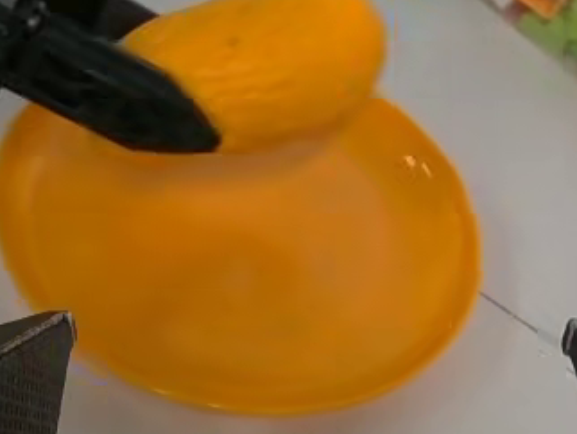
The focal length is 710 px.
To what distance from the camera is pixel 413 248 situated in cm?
30.8

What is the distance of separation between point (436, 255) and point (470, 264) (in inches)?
0.56

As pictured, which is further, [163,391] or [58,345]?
[163,391]

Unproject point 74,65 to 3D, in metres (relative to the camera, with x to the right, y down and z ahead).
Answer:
(-0.061, -0.043, 0.202)

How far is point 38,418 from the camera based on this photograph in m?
0.083

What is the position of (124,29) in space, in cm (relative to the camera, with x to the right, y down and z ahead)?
(-6.0, -6.8, 26.2)

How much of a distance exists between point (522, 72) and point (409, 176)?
18.8 cm

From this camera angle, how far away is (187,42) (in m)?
0.224

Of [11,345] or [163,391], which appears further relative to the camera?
[163,391]

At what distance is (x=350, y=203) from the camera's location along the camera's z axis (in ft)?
1.030

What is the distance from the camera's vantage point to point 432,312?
0.286 meters

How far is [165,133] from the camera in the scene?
0.721 ft

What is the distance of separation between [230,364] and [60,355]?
154mm

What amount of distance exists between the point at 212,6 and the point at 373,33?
0.053 m

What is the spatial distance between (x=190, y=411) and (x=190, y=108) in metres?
0.107

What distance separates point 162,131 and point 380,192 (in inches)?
5.24

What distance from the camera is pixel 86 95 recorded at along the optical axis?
20.8 centimetres

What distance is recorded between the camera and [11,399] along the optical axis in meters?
0.074

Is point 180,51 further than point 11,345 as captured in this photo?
Yes

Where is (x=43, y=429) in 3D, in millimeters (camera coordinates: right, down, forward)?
(-31, 27, 84)

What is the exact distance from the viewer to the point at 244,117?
8.87 inches
